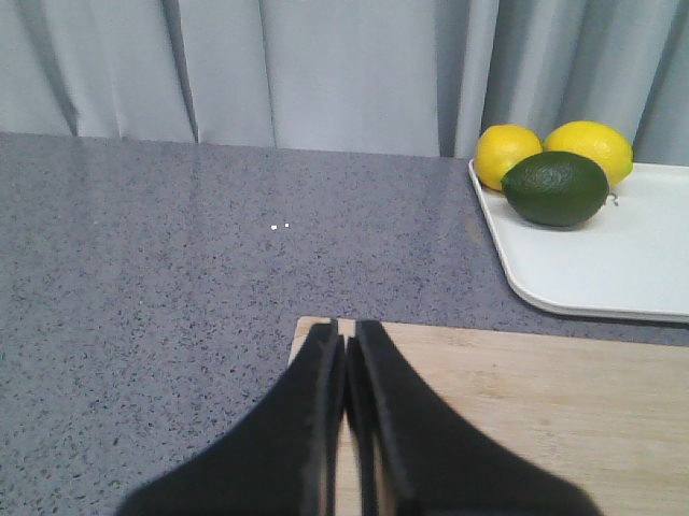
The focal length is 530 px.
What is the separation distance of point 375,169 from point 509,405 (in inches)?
13.21

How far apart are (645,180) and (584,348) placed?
0.331 metres

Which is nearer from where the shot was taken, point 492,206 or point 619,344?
point 619,344

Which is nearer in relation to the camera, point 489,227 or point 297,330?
point 297,330

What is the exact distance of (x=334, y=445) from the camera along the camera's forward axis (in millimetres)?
86

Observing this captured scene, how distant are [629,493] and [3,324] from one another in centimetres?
35.8

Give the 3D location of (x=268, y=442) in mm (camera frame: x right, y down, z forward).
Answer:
(-10, 28, 71)

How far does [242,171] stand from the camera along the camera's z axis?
1.783 feet

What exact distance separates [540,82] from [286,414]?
0.585 m

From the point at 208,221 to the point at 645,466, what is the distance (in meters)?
0.349

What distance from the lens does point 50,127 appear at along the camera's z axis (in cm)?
59.5

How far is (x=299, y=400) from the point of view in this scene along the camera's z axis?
0.084m

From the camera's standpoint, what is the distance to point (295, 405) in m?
0.082

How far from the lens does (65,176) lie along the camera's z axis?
513 millimetres

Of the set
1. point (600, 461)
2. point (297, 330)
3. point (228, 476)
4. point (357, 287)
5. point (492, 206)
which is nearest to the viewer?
point (228, 476)

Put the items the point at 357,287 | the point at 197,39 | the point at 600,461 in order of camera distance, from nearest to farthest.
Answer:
the point at 600,461
the point at 357,287
the point at 197,39

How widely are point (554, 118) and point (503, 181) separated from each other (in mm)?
222

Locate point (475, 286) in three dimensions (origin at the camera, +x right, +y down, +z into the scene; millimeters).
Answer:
(96, 39, 391)

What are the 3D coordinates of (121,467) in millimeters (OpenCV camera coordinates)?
(-106, 110, 252)

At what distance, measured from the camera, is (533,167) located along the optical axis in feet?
1.456

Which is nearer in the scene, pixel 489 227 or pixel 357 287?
pixel 357 287

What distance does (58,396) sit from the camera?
0.941 ft

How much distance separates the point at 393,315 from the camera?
14.06 inches
